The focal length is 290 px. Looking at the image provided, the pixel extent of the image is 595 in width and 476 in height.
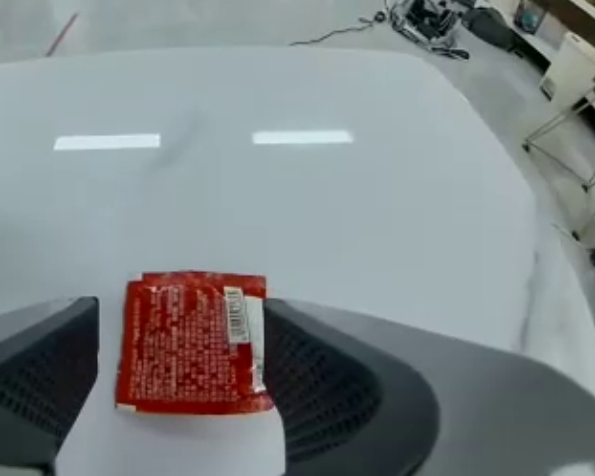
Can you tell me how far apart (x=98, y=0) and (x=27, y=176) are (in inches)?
69.00

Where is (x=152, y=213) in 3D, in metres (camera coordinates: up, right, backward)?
(0.011, -0.076, -0.142)

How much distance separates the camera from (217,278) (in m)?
0.13

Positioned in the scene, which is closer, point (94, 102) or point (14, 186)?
point (14, 186)

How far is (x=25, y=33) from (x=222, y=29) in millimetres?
1018

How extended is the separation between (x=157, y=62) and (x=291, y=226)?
0.601 feet

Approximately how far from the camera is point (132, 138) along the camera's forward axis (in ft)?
0.52

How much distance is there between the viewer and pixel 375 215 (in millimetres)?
185

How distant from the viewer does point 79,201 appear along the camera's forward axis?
130 millimetres

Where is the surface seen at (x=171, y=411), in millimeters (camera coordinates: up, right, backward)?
(-71, -43, -104)

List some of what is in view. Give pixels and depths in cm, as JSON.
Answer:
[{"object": "red snack packet", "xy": [196, 343], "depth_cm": 11.5}]

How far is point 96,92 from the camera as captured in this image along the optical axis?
165mm

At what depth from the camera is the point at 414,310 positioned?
0.540 ft

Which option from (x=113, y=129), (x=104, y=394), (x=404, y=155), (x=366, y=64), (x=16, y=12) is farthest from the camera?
(x=16, y=12)

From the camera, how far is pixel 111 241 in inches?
5.07

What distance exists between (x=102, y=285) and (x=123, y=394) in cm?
5.1

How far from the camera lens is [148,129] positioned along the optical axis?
16.5 cm

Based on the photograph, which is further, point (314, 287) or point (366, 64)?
point (366, 64)
